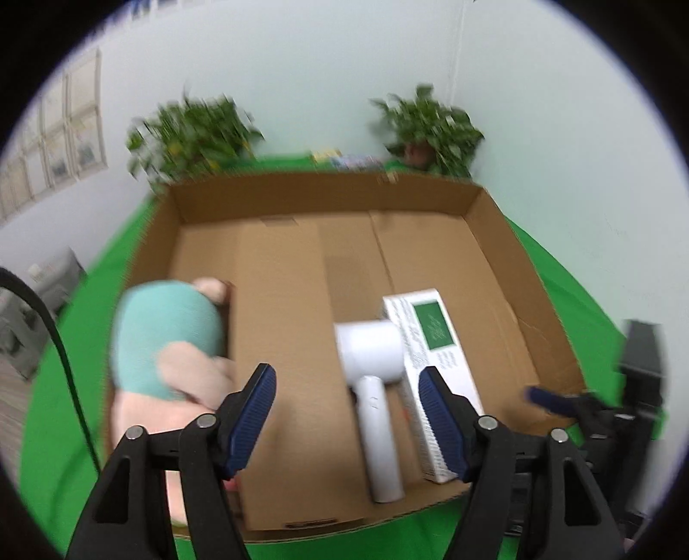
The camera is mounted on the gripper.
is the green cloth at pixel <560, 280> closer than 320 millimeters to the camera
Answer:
No.
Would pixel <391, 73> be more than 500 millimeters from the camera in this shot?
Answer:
Yes.
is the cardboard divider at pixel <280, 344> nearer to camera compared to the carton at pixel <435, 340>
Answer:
Yes.
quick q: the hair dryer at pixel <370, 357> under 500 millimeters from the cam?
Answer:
Yes.
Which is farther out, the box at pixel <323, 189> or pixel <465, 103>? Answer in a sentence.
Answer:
That's pixel <465, 103>.
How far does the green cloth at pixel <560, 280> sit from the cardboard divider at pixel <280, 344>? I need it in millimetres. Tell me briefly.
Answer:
approx 684 millimeters
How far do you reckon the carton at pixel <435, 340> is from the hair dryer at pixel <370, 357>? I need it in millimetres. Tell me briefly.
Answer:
Roughly 63 millimeters.
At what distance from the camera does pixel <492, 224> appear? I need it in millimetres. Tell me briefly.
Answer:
Estimated at 363 millimeters.
